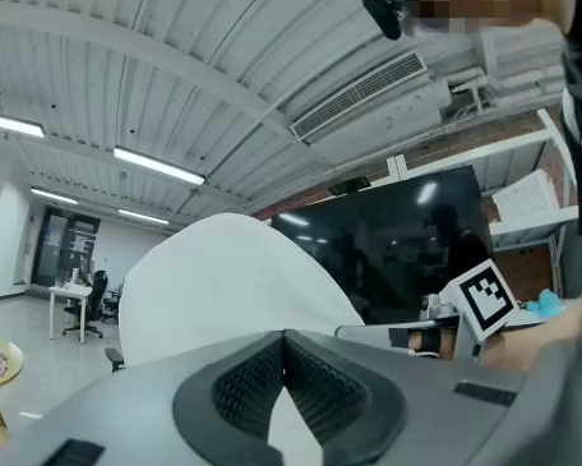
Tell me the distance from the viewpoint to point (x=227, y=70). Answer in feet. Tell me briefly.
Approximately 4.5 feet.
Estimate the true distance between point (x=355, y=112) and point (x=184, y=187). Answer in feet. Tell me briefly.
~8.7 feet
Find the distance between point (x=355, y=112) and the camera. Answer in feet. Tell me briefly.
Looks like 5.1 feet.
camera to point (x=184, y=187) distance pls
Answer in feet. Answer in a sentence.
Its depth is about 9.3 feet.
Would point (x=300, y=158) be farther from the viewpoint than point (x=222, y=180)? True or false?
False.
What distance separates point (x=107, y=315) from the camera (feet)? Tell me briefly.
Close to 9.5 feet.
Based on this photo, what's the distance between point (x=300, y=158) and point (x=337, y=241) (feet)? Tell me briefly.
6.3 feet or so.
